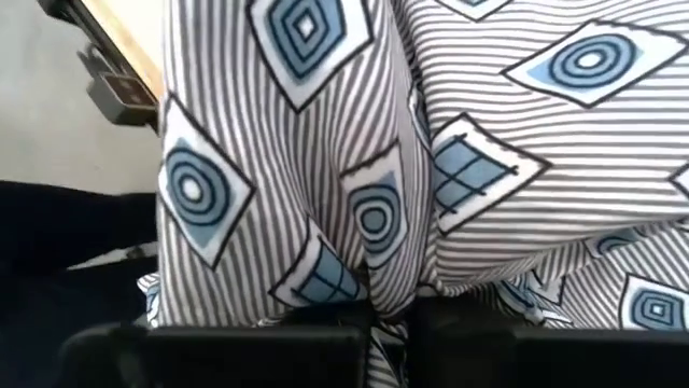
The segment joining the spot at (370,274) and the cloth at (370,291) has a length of 0.006 meters.
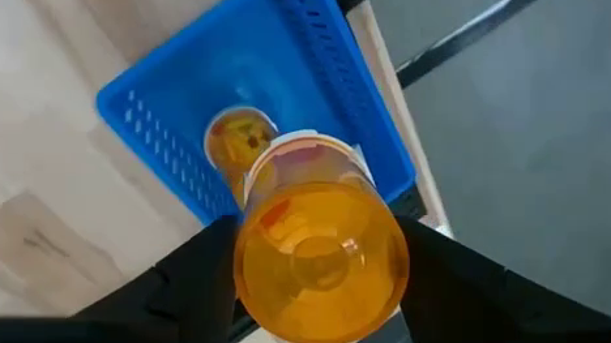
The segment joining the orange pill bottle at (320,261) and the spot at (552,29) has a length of 1.734 meters.
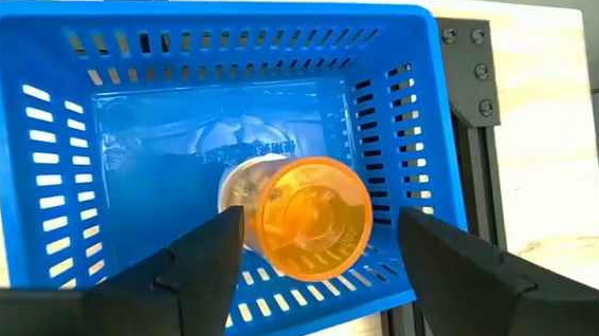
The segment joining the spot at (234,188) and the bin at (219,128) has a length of 0.039 meters.
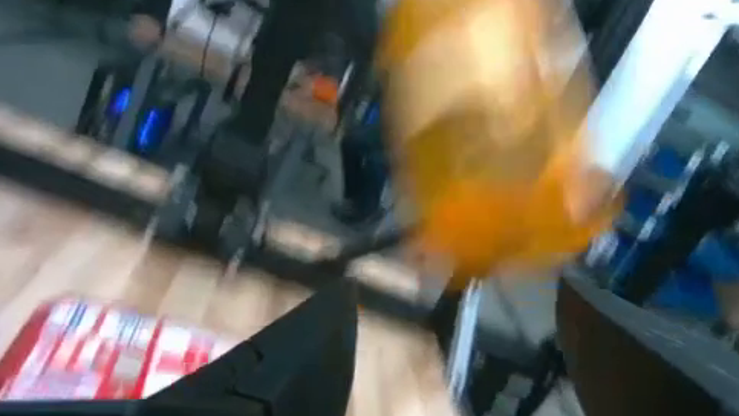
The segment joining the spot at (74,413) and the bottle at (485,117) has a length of 0.090 meters.
